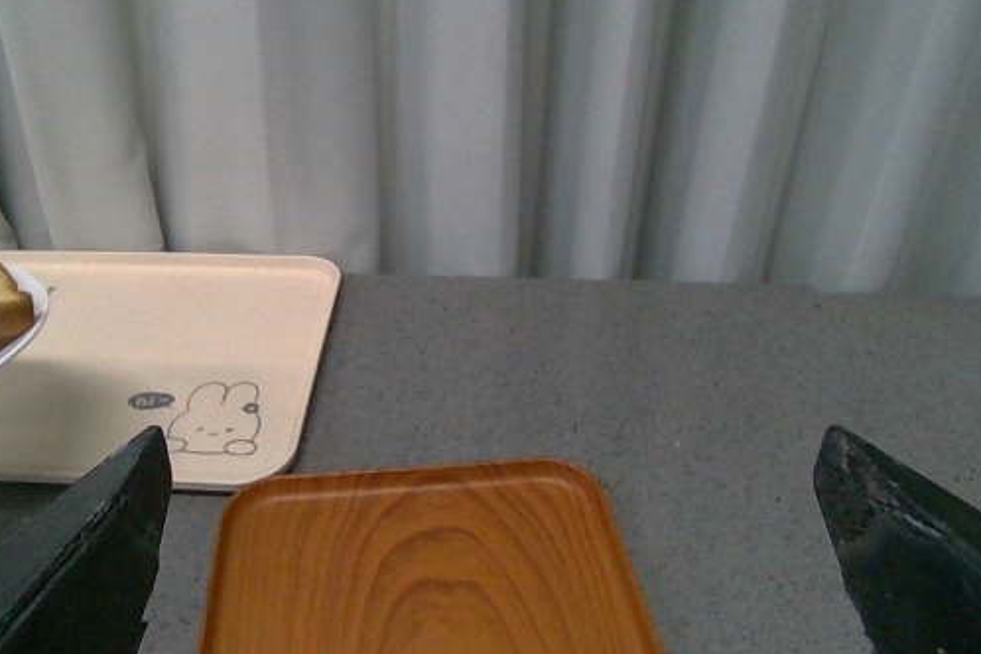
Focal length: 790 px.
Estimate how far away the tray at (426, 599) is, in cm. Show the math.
True size ≈ 22.0 cm
Edge pixels: (209, 596), (641, 596)
Size in the image = 641 − 209 = 432 px
Distance from the camera = focal length × true size ÷ size in the image = 790 × 22.0 ÷ 432 = 40.2 cm
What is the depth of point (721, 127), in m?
0.626
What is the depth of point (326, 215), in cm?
67.6
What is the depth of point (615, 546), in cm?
42.3
